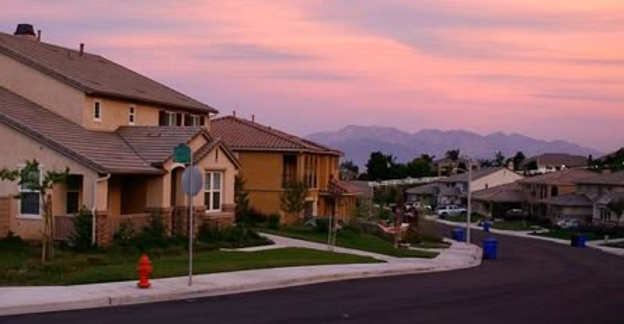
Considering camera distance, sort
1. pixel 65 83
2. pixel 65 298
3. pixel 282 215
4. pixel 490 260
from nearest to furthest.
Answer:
pixel 65 298
pixel 65 83
pixel 490 260
pixel 282 215

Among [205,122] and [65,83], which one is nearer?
[65,83]

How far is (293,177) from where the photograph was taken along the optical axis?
184ft

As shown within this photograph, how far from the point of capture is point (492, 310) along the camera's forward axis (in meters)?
21.5

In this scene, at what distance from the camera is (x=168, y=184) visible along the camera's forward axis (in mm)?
35931

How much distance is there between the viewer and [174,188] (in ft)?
121

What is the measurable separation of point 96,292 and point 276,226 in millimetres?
29673

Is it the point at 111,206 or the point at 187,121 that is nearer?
the point at 111,206

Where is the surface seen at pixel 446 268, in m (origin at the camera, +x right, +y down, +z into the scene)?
(5.25, 4.16, 36.55)

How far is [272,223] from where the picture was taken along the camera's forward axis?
5069 cm

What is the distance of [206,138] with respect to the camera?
39.3 m

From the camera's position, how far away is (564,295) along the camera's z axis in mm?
26297

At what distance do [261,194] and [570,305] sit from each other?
33294 millimetres

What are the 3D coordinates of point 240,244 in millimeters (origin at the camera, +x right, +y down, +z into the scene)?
(-2751, 3181, 35826)

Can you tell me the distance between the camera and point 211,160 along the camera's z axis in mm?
38846

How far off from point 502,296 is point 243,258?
8.79 metres

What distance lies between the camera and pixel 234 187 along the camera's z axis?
4410cm

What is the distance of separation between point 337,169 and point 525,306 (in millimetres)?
48144

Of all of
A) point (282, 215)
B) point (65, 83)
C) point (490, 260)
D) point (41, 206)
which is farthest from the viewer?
point (282, 215)

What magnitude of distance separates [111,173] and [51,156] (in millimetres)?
2066

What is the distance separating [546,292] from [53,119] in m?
19.0

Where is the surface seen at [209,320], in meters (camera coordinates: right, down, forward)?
(-1.94, 3.00, 17.64)

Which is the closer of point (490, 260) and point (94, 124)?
point (94, 124)
